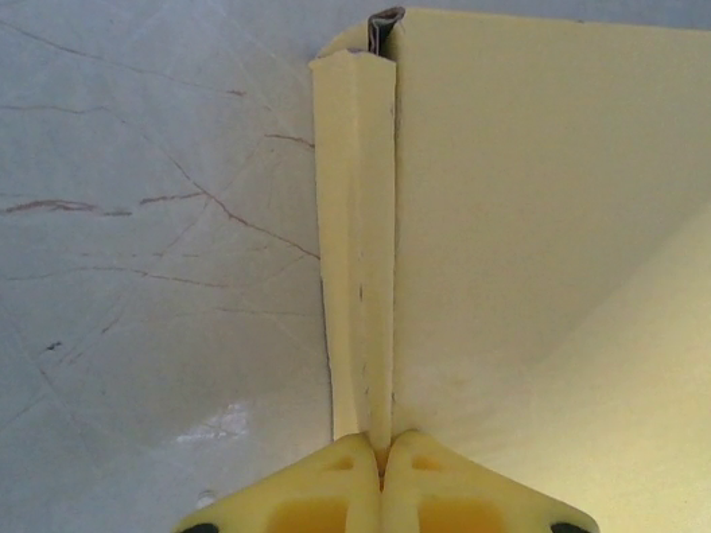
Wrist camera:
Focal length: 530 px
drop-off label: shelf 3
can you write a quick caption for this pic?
a yellow gripper closes in on the folded edge of a piece of cardboard on a scuffed grey surface.

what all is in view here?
a folded piece of tan cardboard, a scratched grey surface and a pair of yellow gripper fingers.

How far is the surface at (x=567, y=2) from the paper box at pixel (x=560, y=213)?
58 mm

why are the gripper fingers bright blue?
they're not blue, they're yellow

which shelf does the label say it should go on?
shelf 3

Which has the lower depth value, the paper box at pixel (x=560, y=213) or the surface at (x=567, y=2)?
the paper box at pixel (x=560, y=213)

